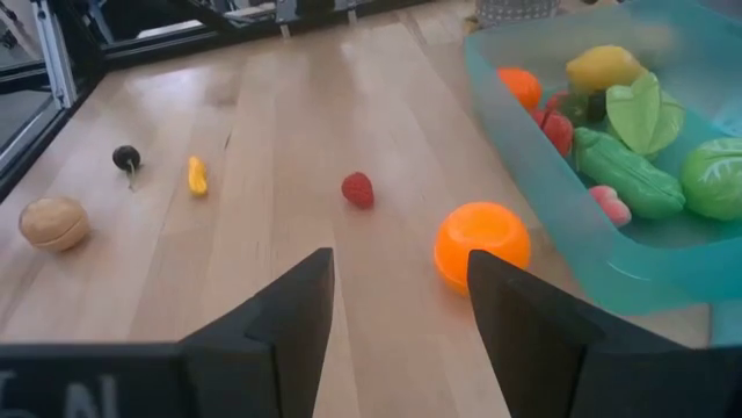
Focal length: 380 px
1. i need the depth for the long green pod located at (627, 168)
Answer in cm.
Estimated at 24.1 cm.
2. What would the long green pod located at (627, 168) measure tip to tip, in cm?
I'd put the long green pod located at (627, 168) at 8.2 cm.
